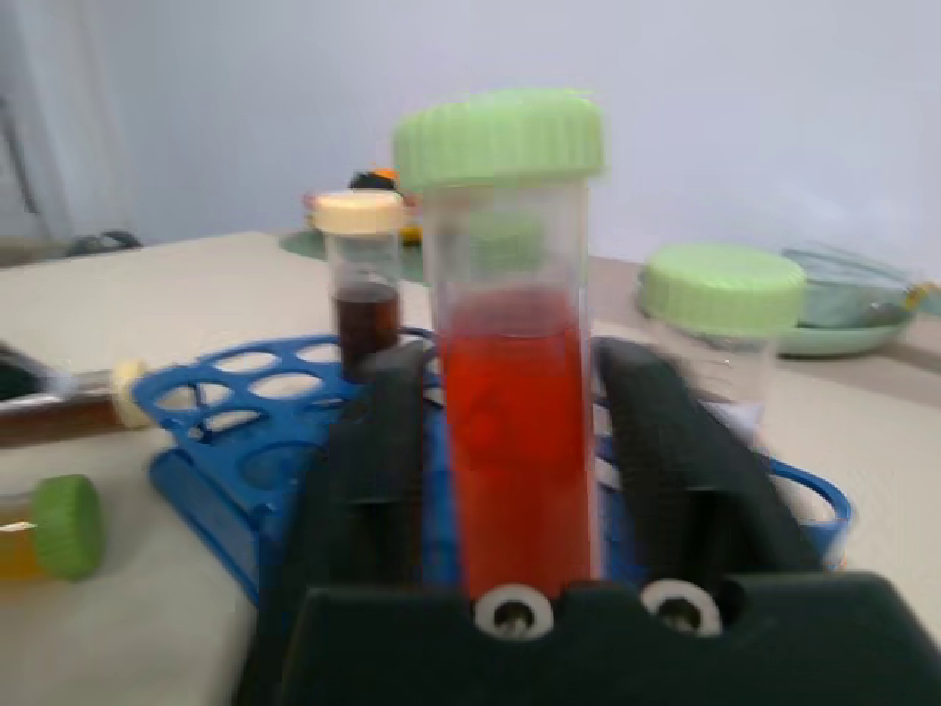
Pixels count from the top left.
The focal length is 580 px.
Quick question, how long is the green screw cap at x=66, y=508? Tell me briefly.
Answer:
Somewhere around 0.035 m.
